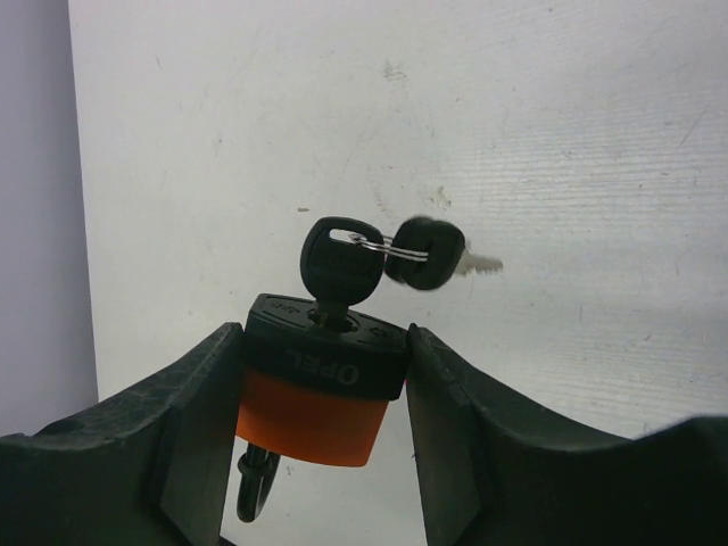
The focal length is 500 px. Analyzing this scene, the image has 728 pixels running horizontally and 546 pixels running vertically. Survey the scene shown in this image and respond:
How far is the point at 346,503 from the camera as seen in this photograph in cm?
41.5

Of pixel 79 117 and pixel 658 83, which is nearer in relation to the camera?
pixel 658 83

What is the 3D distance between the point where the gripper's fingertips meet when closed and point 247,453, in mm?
45

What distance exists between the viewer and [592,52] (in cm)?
27.8

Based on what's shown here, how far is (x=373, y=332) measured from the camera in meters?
0.141

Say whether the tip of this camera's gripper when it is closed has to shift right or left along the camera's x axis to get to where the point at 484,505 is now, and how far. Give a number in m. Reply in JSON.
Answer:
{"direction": "right", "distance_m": 0.029}

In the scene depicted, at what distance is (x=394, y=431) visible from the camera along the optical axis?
14.93 inches

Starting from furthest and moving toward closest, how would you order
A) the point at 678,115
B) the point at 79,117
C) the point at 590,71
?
the point at 79,117 > the point at 590,71 > the point at 678,115

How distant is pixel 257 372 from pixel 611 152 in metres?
0.237

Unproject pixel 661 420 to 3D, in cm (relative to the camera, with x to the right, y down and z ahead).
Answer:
(16.2, 8.0, 27.7)

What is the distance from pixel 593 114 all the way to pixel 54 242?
0.659 m

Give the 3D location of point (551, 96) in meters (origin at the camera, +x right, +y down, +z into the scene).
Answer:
(0.108, -0.103, 0.293)

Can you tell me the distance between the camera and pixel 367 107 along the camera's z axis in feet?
1.195

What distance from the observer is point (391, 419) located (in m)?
0.380

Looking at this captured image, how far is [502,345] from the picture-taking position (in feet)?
1.064

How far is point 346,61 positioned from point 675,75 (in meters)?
0.214

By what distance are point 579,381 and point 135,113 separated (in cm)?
51.5

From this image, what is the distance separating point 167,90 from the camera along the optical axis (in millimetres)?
502

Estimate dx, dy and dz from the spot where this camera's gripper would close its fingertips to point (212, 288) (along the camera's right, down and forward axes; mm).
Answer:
(-141, -3, 341)

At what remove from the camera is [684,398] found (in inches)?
10.63

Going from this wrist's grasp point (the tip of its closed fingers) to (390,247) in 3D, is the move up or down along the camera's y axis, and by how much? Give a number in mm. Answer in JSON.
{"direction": "up", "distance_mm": 25}

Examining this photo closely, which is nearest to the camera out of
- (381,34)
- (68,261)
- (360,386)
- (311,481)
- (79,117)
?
(360,386)

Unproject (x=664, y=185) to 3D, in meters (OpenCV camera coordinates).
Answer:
(0.157, -0.045, 0.266)

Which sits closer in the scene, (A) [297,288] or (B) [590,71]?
(B) [590,71]

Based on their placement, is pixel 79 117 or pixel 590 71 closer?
pixel 590 71

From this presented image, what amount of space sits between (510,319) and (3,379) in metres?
0.629

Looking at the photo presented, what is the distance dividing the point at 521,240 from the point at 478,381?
0.748 ft
